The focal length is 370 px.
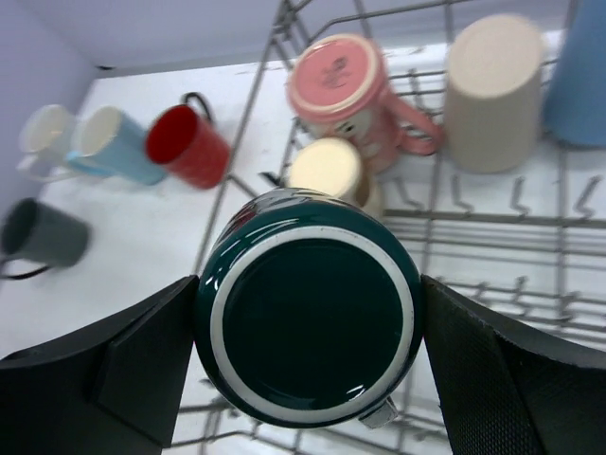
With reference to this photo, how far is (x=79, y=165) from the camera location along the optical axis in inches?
21.03

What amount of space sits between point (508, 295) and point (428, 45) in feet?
1.069

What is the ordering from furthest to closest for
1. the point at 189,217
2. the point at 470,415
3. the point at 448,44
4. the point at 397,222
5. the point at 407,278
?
the point at 189,217
the point at 448,44
the point at 397,222
the point at 407,278
the point at 470,415

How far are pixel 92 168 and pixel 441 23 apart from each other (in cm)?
51.0

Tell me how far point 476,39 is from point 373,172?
162 millimetres

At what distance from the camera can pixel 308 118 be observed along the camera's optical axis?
310mm

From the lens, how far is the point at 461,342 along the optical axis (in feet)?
0.325

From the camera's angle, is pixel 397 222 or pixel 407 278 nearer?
pixel 407 278

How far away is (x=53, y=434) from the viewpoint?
6.7cm

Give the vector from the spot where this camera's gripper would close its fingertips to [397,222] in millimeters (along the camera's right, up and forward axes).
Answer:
(96, 30, 256)

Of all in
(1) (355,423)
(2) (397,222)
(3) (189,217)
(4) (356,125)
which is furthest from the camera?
(3) (189,217)

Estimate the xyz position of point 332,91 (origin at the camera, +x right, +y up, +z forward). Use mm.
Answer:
(18, 115, 303)

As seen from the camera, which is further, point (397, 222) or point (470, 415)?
point (397, 222)

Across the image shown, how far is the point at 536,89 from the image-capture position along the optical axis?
0.250 m

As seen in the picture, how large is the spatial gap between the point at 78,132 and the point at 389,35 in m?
0.473

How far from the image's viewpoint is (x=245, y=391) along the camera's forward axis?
0.405 feet

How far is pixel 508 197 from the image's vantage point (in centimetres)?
37.1

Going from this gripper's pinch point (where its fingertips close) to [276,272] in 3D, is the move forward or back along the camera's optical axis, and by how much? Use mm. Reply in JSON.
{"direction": "back", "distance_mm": 30}

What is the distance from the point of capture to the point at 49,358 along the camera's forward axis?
0.225ft

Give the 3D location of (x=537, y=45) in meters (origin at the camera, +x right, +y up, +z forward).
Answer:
(0.146, 0.121, 0.236)

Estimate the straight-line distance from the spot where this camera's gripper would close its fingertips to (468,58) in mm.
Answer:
204

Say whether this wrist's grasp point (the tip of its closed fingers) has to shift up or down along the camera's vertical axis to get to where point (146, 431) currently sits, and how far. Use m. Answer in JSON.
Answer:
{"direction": "down", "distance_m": 0.035}

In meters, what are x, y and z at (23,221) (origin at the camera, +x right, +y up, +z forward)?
(-0.424, 0.018, 0.543)

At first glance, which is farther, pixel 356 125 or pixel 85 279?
pixel 85 279

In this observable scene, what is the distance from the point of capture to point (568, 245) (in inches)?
13.22

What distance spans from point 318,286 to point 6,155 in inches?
31.49

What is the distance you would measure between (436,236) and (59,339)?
0.353 metres
